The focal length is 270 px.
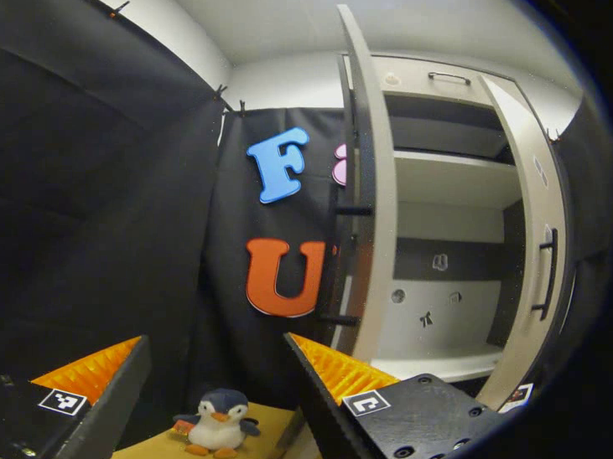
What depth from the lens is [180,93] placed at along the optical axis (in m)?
0.764

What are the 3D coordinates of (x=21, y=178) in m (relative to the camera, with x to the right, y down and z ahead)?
(-0.542, -0.115, 0.289)

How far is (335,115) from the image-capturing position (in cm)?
107.8

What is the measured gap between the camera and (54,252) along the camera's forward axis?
38.3 centimetres

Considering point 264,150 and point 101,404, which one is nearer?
point 101,404

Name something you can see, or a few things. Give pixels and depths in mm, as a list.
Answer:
- small penguin plush (217, 423): 397 mm
- pale cabinet (446, 225): 644 mm

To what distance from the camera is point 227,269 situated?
2.978 ft

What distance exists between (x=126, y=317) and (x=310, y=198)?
762 mm

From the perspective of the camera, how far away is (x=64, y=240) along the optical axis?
1.344 feet

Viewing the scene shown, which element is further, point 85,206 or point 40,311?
point 85,206

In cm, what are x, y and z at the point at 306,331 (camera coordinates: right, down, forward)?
(2.1, 39.2, 86.7)

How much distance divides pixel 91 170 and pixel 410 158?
70.7 centimetres

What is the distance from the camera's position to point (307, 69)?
5.365 ft

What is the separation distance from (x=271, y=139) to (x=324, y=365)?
1048mm

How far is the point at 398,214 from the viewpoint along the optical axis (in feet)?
2.186

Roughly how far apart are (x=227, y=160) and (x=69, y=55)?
75.8cm

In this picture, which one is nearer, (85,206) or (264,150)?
(85,206)

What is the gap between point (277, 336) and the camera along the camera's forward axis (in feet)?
2.867
